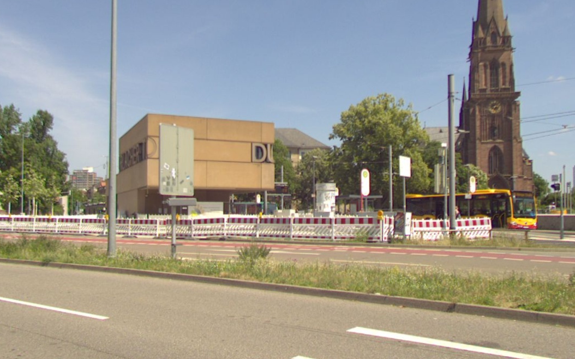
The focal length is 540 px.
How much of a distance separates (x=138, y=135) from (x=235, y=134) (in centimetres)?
688

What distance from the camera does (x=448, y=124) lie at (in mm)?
23852

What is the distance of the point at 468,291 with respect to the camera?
8503 millimetres

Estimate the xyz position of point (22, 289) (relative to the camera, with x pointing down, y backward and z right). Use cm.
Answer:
(193, -950, -479)

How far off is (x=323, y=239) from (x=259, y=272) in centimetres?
1209

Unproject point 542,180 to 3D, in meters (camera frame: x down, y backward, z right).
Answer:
(0.08, -30.85, 13.96)

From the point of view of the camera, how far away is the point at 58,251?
16.2 meters

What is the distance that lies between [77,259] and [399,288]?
9.30 m

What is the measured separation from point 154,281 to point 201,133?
26861mm

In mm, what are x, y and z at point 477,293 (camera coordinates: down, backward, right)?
(1723, -8551, 2916)

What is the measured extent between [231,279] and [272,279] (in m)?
0.79

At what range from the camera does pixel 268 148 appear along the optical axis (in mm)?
38904

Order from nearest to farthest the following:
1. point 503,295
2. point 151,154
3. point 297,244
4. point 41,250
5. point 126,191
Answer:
point 503,295 → point 41,250 → point 297,244 → point 151,154 → point 126,191

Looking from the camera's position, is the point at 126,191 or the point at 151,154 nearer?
the point at 151,154

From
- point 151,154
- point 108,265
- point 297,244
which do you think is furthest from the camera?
point 151,154

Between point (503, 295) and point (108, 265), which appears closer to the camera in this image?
point (503, 295)

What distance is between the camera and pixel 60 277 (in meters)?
11.3

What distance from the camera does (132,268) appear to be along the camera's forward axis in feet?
38.7

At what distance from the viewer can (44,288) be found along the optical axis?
9.73m

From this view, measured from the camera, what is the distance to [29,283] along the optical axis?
10492 mm

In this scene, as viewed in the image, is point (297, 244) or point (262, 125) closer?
point (297, 244)

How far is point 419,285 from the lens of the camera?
28.2ft

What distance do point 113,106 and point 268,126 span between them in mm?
25145
